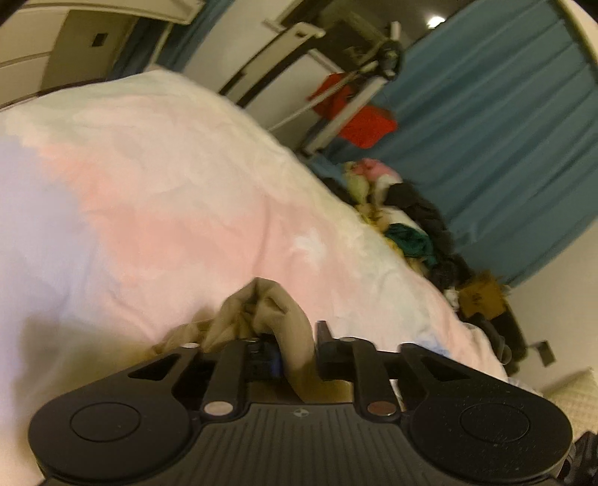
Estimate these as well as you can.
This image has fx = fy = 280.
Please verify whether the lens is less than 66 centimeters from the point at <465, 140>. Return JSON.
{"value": false}
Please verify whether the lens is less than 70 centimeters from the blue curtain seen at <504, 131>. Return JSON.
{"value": false}
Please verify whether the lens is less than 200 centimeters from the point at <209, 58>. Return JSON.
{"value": true}
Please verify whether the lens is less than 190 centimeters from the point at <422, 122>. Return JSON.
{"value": true}
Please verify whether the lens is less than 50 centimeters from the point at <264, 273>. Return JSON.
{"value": true}
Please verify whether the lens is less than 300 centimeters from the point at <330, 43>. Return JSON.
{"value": true}
